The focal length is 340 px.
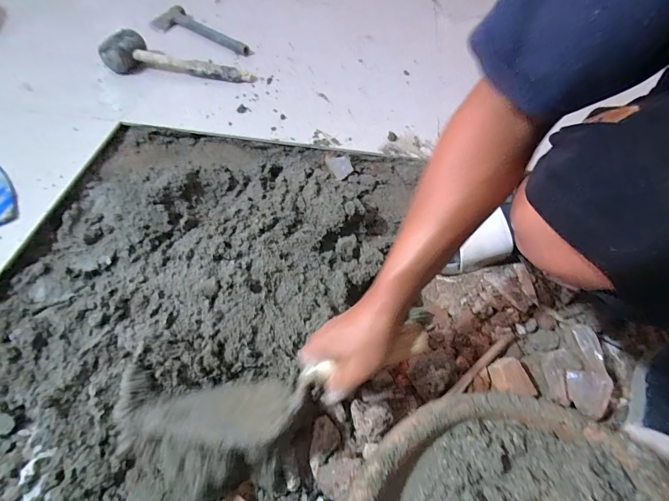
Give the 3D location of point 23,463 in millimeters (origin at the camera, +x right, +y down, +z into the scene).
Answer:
(-348, 239, 382)

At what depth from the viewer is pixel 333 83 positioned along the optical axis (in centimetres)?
73.5

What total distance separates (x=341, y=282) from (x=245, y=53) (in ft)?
2.08

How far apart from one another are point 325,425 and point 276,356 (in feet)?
0.33

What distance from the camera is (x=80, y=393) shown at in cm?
39.5

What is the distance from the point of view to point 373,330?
1.016 feet

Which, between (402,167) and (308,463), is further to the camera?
(402,167)

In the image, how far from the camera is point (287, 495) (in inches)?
14.64

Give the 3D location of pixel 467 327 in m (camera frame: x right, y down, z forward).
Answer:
(0.194, 0.112, 0.497)

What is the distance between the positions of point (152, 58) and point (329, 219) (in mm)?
562

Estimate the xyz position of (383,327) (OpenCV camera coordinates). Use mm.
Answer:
(44, 70, 307)

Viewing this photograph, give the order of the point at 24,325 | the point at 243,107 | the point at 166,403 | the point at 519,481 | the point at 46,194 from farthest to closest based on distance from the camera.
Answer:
the point at 243,107
the point at 46,194
the point at 24,325
the point at 166,403
the point at 519,481

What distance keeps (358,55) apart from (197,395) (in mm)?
774

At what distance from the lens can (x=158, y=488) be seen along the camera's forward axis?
36.3 centimetres

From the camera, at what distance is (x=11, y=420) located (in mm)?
388

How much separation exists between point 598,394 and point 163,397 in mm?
496

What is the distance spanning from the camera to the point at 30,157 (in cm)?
58.5

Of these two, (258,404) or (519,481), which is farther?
(258,404)

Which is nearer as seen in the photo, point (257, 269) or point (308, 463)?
point (308, 463)

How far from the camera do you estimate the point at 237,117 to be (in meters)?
0.66

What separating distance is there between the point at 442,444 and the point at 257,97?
67.8cm

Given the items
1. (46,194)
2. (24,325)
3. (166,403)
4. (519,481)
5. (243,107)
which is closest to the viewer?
(519,481)

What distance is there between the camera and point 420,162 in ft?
1.99
